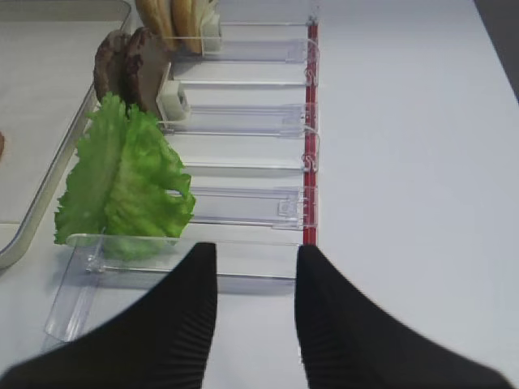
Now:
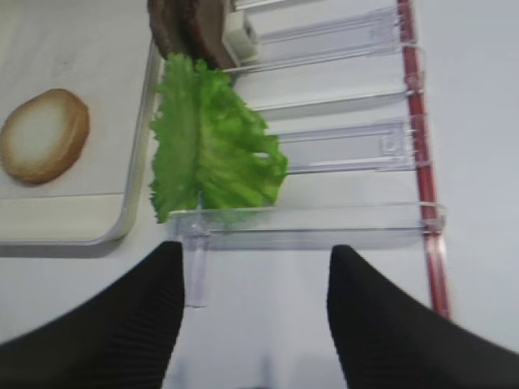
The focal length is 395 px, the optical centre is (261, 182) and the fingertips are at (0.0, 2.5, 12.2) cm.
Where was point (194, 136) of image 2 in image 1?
[112, 169]
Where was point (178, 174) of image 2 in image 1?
[88, 199]
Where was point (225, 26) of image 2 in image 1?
[161, 89]
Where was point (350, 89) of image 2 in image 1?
[260, 160]
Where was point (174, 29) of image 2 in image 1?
[115, 80]
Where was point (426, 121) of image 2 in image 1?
[316, 193]
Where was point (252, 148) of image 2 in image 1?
[165, 185]
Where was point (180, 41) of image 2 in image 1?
[118, 90]
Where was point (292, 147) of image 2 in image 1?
[201, 201]
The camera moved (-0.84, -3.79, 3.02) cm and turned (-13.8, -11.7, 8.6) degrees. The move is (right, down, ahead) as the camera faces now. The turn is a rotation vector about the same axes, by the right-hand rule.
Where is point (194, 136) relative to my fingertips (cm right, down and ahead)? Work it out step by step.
In image 1: (112, 169)
Lens distortion: small
With the camera's turn undone = (112, 169) rotated by (13.8, 11.7, -8.6) degrees = (188, 91)
Disparity in y = 91 - 136 = -45 px
Pixels from centre = 91 - 182 = -91 px
Depth = (focal length × move down - pixels from centre × move ahead) / disparity = (395 × (-3.79) - (-91) × 3.02) / (-45) = (-1497.05 - (-274.82)) / (-45) = -1222.23 / (-45) = 27.2 cm
Right of the camera = (x - centre x) × depth / focal length = (194 - 261) × 27.2 / 395 = -4.6 cm
Down from the camera = (y - centre y) × depth / focal length = (136 - 182) × 27.2 / 395 = -3.2 cm
Offset = (right, down, depth) - fingertips = (-4.6, -3.2, 27.2) - (0.0, 2.5, 12.2) = (-4.6, -5.7, 15.0) cm
Between the fingers? no
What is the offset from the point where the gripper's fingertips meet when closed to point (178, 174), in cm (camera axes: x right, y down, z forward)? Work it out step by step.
In image 1: (88, 199)
Lens distortion: small
With the camera's turn undone = (88, 199) rotated by (13.8, 11.7, -8.6) degrees = (173, 124)
Disparity in y = 124 - 174 = -50 px
Pixels from centre = 124 - 182 = -58 px
Depth = (focal length × move down - pixels from centre × move ahead) / disparity = (395 × (-3.79) - (-58) × 3.02) / (-50) = (-1497.05 - (-175.16)) / (-50) = -1321.89 / (-50) = 26.4 cm
Right of the camera = (x - centre x) × depth / focal length = (178 - 261) × 26.4 / 395 = -5.5 cm
Down from the camera = (y - centre y) × depth / focal length = (174 - 182) × 26.4 / 395 = -0.5 cm
Offset = (right, down, depth) - fingertips = (-5.5, -0.5, 26.4) - (0.0, 2.5, 12.2) = (-5.5, -3.0, 14.2) cm
Between the fingers? no
